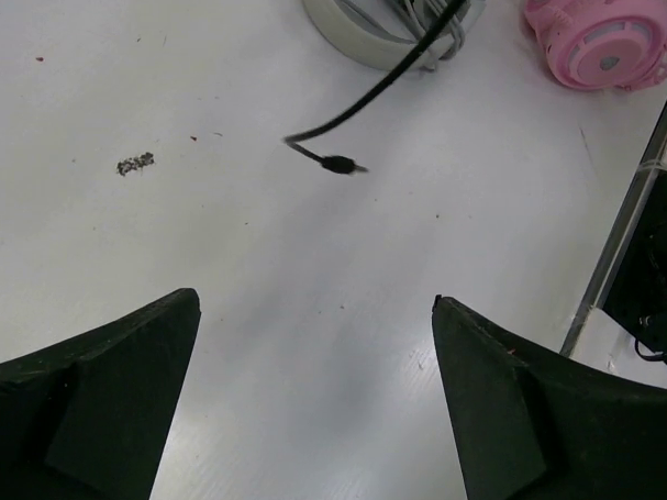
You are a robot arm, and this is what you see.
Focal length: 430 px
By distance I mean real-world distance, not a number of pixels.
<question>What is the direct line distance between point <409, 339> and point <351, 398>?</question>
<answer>About 6.8 centimetres</answer>
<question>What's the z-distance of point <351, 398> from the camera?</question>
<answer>About 32.8 centimetres</answer>
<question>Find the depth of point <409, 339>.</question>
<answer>About 35.4 centimetres</answer>
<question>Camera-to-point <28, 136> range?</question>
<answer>About 31.3 centimetres</answer>
